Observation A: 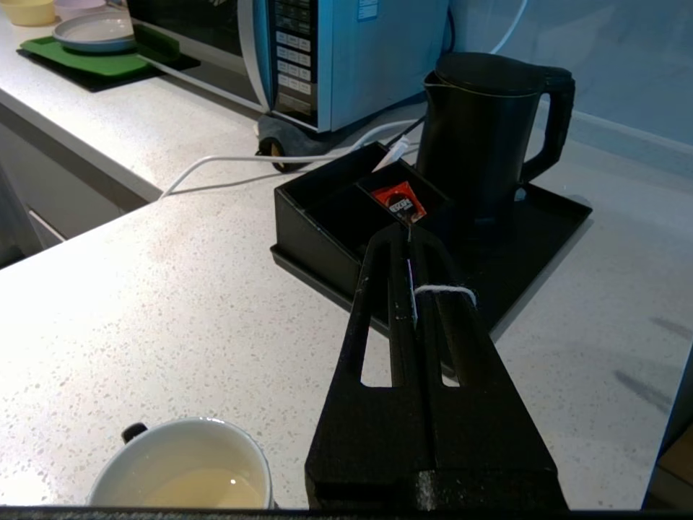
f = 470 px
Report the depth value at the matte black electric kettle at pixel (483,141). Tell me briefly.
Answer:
About 19.3 in from the camera.
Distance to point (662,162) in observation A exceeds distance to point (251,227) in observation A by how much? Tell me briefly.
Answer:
Roughly 5.8 in farther from the camera.
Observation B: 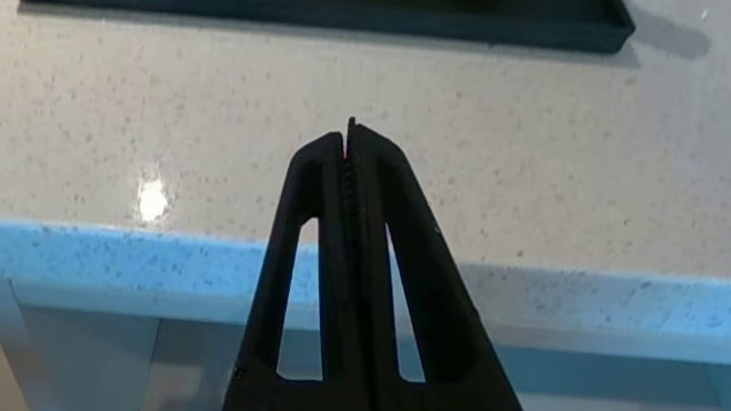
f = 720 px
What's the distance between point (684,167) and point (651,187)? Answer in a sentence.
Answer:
It's about 1.0 in.
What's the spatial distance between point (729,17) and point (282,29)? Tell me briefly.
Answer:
About 10.3 in.
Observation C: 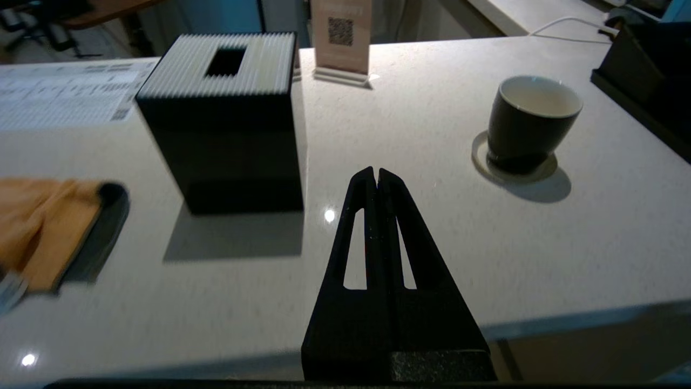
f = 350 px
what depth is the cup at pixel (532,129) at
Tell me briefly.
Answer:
About 15.2 in from the camera.
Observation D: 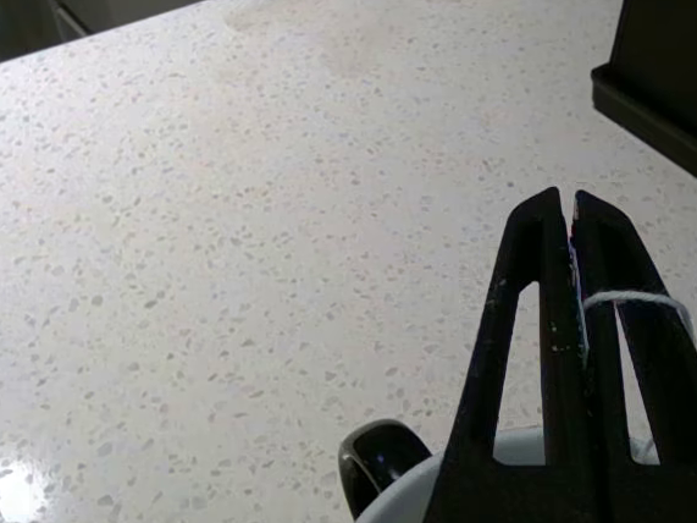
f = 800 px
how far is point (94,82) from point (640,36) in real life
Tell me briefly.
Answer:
Just about 10.2 in.
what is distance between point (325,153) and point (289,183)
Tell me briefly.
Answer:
Straight line: 1.0 in.
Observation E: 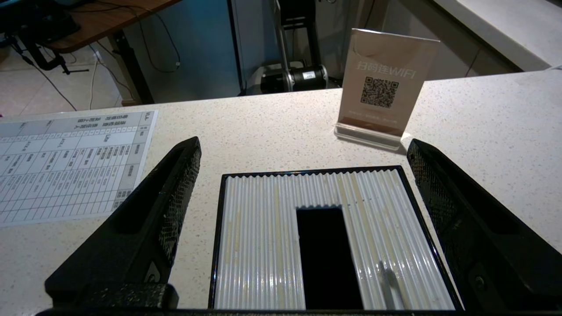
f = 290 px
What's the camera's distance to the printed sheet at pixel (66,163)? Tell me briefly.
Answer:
Approximately 16.3 in.
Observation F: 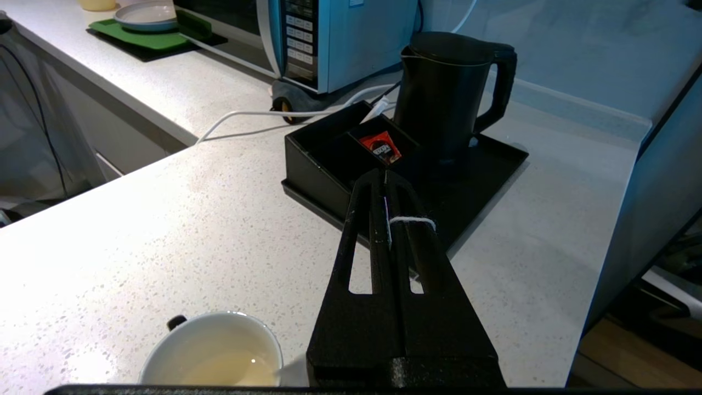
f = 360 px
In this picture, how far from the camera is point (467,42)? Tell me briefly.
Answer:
Looks like 19.7 in.
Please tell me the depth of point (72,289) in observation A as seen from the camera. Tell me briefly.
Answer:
About 18.9 in from the camera.
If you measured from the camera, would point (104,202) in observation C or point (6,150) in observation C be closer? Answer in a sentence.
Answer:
It looks like point (104,202) in observation C is nearer.
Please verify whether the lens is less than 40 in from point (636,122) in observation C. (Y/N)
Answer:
Y.
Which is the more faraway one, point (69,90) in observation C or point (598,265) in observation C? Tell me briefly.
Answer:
point (69,90) in observation C
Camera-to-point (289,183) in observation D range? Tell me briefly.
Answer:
13.9 in, roughly.
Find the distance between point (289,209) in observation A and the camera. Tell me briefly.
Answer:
Around 18.2 in.
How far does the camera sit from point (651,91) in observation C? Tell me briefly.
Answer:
Maybe 19.8 in.
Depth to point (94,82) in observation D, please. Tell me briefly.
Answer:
Estimated at 16.0 in.
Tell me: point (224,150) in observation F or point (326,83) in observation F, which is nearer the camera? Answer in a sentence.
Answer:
I'd say point (224,150) in observation F.
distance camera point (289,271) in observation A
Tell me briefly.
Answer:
Roughly 20.2 in from the viewpoint.
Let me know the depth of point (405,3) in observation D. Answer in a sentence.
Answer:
It's about 17.9 in away.
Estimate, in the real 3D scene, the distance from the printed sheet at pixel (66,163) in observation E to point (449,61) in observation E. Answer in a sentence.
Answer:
The distance is about 40.6 in.
